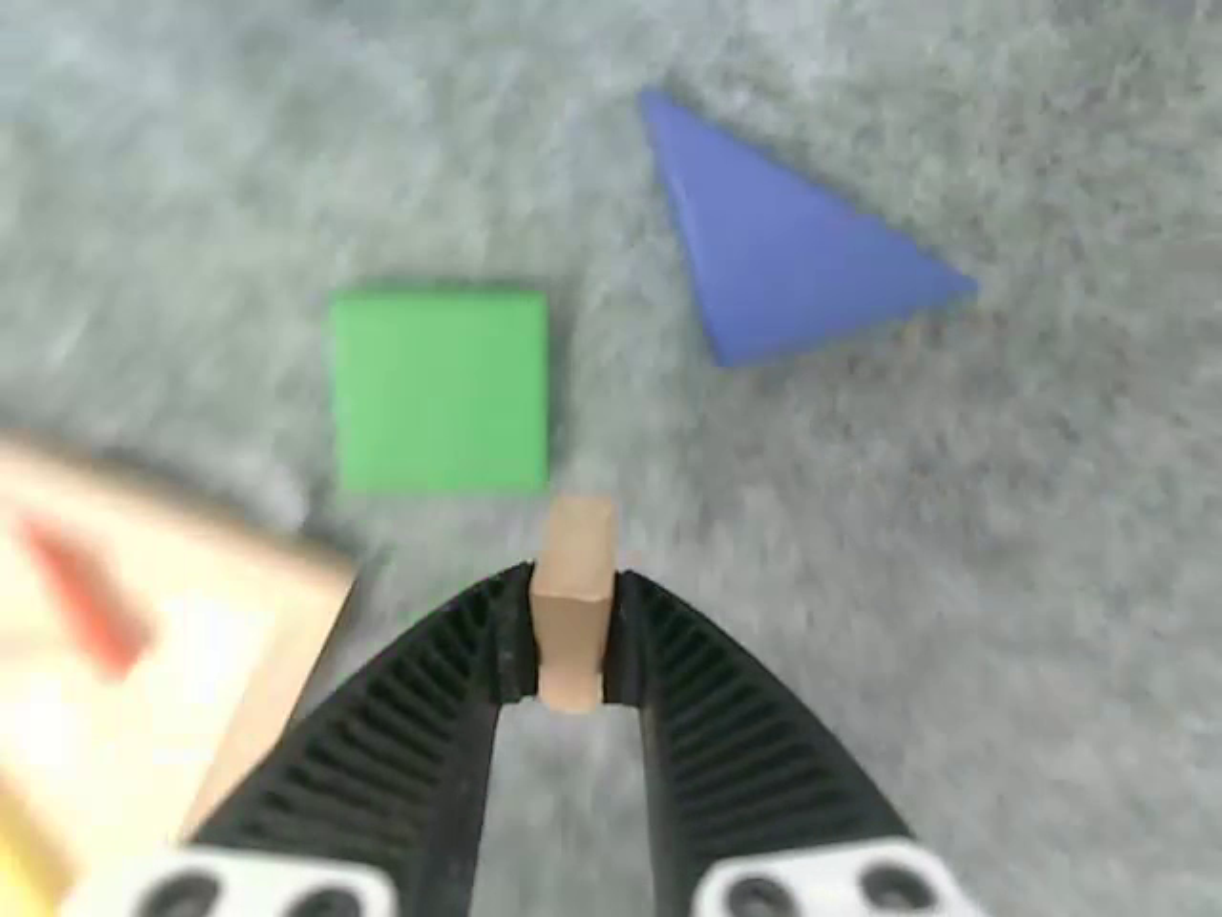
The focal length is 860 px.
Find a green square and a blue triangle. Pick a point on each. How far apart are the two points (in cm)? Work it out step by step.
Green square: at (440, 367), depth ≈ 14.7 cm
Blue triangle: at (795, 268), depth ≈ 14.9 cm
Offset across the image ≈ 6.3 cm
Depth offset = 14.9 - 14.7 = 0.2 cm
Straight-line distance = sqrt(offset across the image^2 + depth offset^2) = sqrt(6.3^2 + 0.2^2) = 6.3 cm
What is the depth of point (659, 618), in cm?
11.8
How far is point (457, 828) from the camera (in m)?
0.09
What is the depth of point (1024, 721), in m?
0.20
